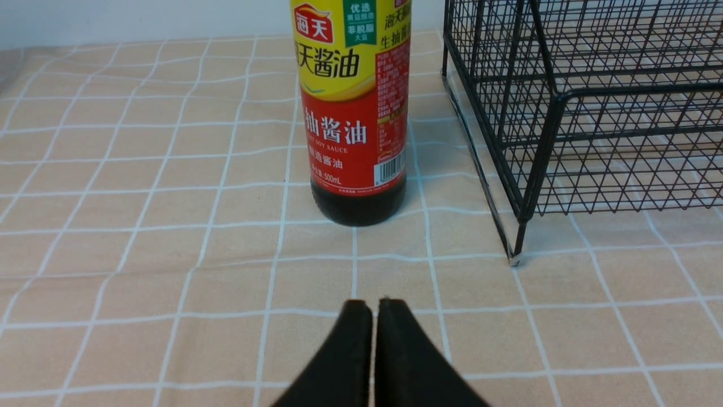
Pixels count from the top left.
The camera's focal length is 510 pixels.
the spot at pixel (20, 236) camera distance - 334 mm.
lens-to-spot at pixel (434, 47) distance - 523 mm.
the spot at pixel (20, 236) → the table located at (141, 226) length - 77 mm.
